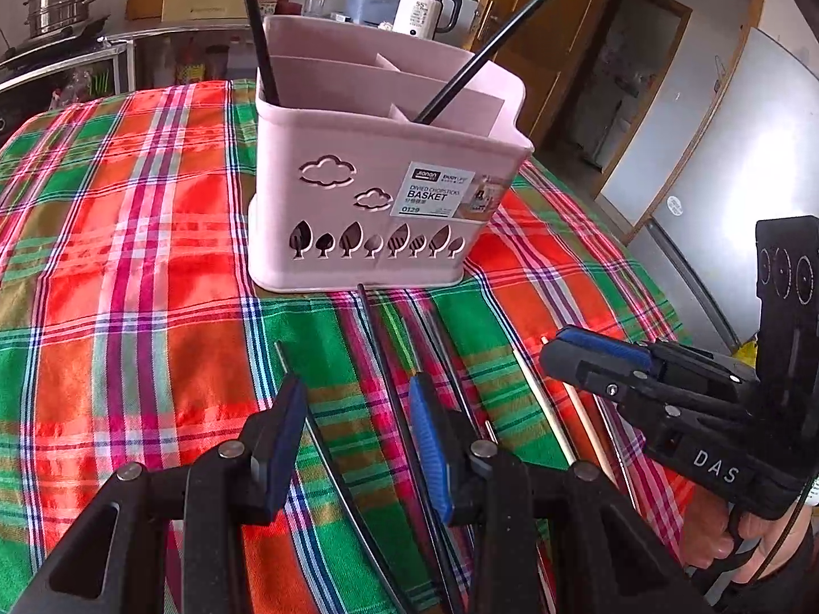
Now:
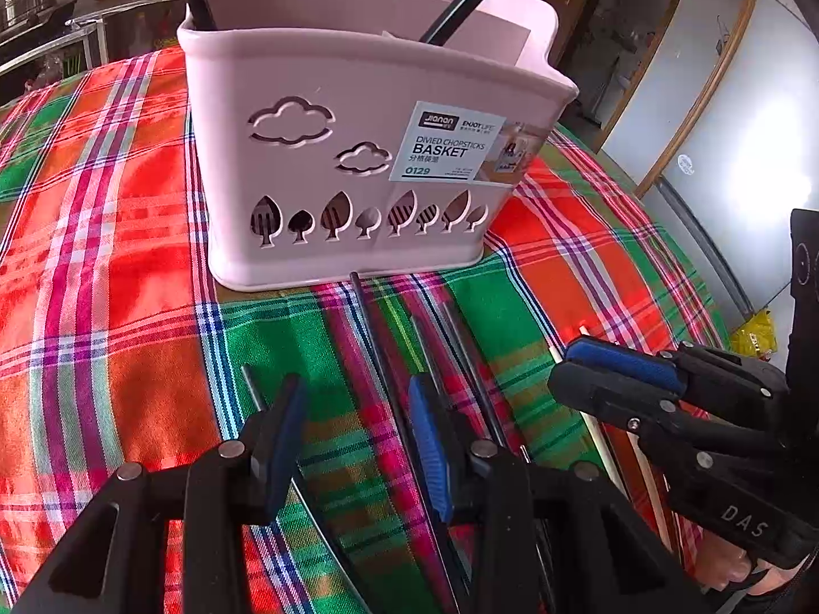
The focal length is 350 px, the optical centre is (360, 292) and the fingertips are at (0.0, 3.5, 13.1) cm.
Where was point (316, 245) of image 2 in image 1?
[334, 261]
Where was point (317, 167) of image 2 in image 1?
[340, 203]
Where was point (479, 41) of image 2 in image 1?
[462, 113]
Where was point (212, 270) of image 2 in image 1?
[252, 274]
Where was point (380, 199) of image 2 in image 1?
[383, 229]
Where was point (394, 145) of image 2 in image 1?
[395, 190]
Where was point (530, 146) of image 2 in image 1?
[496, 193]
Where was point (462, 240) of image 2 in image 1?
[445, 264]
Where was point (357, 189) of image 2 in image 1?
[367, 220]
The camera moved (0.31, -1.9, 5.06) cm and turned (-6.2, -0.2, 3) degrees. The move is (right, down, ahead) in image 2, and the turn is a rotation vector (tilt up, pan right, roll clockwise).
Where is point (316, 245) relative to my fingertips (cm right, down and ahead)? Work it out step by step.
Same point in image 1: (334, 261)
Lens distortion: small
With the camera's turn undone = (334, 261) rotated by (6.2, 0.2, -3) degrees = (332, 224)
Shift in y = 224 - 245 = -21 px
Pixels from centre = 224 - 292 = -68 px
Depth = (focal length * move down - pixels from centre * move ahead) / shift = (350 * (-1.9) - (-68) * 5.06) / (-21) = (-665 - (-344.08)) / (-21) = -320.92 / (-21) = 15.3 cm
Right of the camera = (x - centre x) * depth / focal length = (316 - 360) * 15.3 / 350 = -1.9 cm
Down from the camera = (y - centre y) * depth / focal length = (245 - 292) * 15.3 / 350 = -2.1 cm
Offset = (right, down, depth) - fingertips = (-1.9, -2.1, 15.3) - (0.0, 3.5, 13.1) = (-1.9, -5.6, 2.2) cm
Would closing now pinch that exact spot? no
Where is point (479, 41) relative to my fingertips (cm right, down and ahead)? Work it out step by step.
Same point in image 1: (462, 113)
Lens distortion: too large to triangulate
Depth ≈ 12.0 cm
Right of the camera ≈ 5.3 cm
Down from the camera ≈ -11.2 cm
Offset = (right, down, depth) - fingertips = (5.3, -11.2, 12.0) - (0.0, 3.5, 13.1) = (5.3, -14.7, -1.1) cm
Would closing now pinch that exact spot? no
